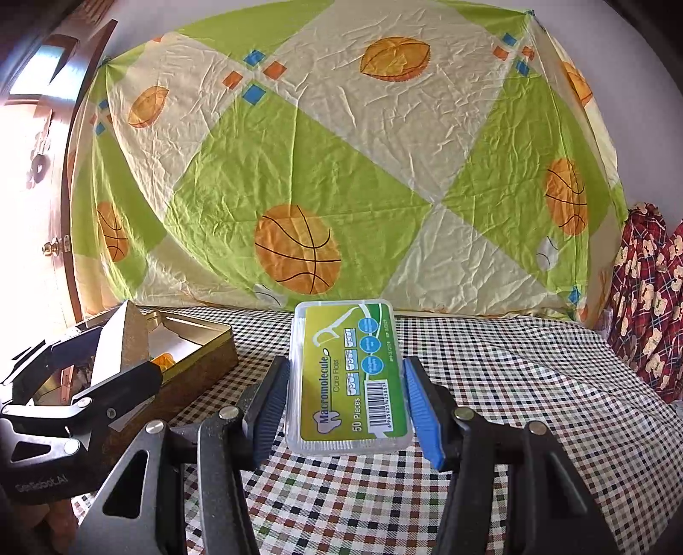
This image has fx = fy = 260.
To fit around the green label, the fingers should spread 0.042 meters.
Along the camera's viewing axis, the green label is 0.102 meters out.
